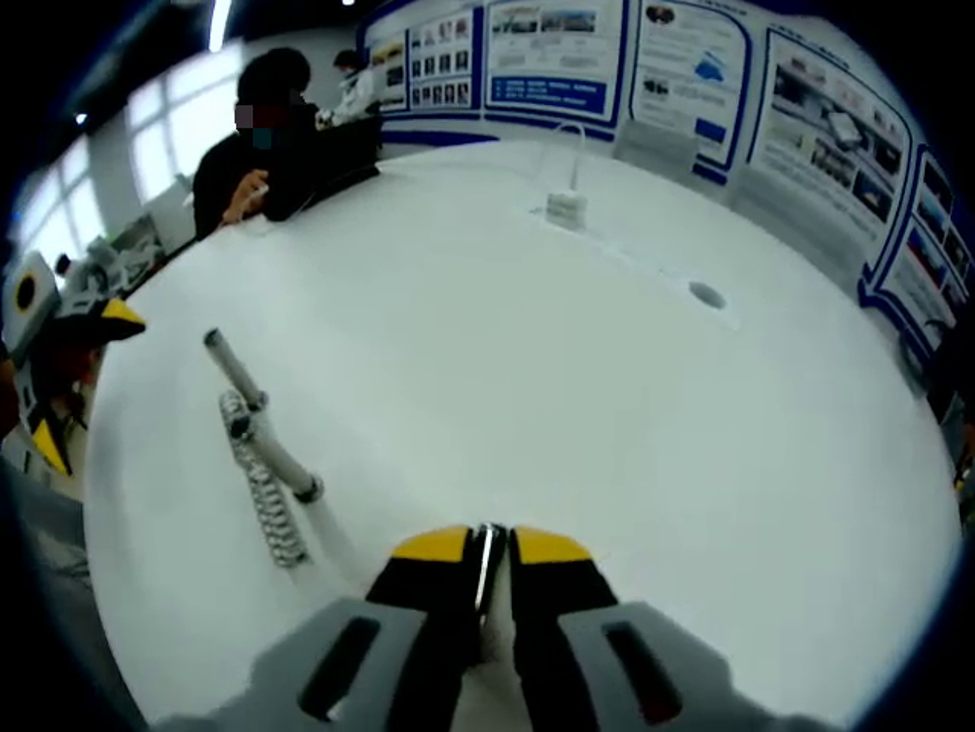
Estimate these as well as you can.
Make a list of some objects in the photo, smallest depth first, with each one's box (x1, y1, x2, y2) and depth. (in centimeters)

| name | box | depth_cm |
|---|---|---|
| white power adapter | [545, 191, 587, 232] | 29.2 |
| black laptop | [262, 117, 381, 221] | 38.7 |

